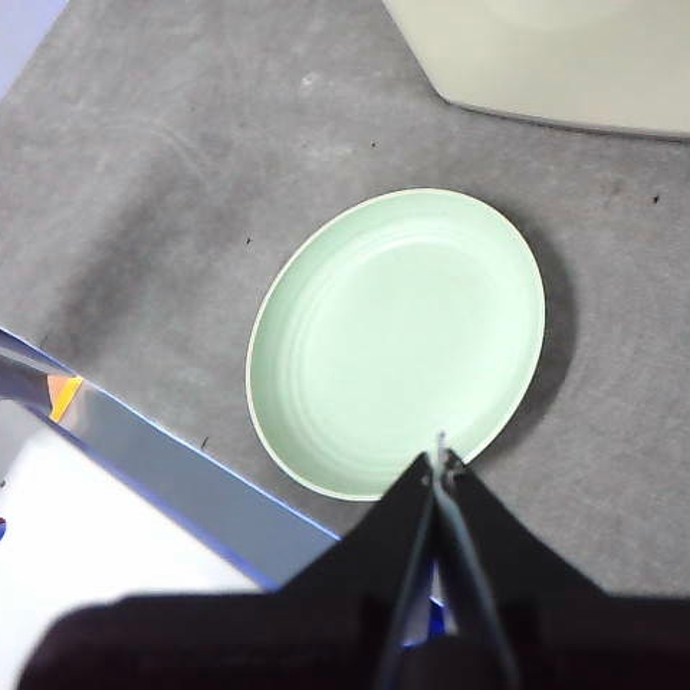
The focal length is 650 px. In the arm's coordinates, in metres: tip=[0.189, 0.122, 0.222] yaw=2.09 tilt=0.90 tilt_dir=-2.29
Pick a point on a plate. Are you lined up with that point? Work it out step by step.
Plate: at (396, 334)
Going straight down, the gripper lands at: (600, 587)
Gap right in the picture: about -0.110 m
Gap up in the picture: about 0.152 m
Picture right, in the arm's axes = (cos(yaw), sin(yaw)) = (cos(2.09), sin(2.09)) = (-0.496, 0.868)
Picture up, in the arm's axes = (-sin(yaw), cos(yaw)) = (-0.868, -0.496)
Move = gap right * picture right + gap up * picture up = -0.110 * (-0.496, 0.868) + 0.152 * (-0.868, -0.496) = (-0.077, -0.171) m
Target = tip + move = (0.189, 0.122) + (-0.077, -0.171) = (0.112, -0.049) m
Length of the move = sqrt((-0.077)^2 + (-0.171)^2) = 0.188 m
Lined up (within 0.02 m)? 0.188 >= 0.02, so no
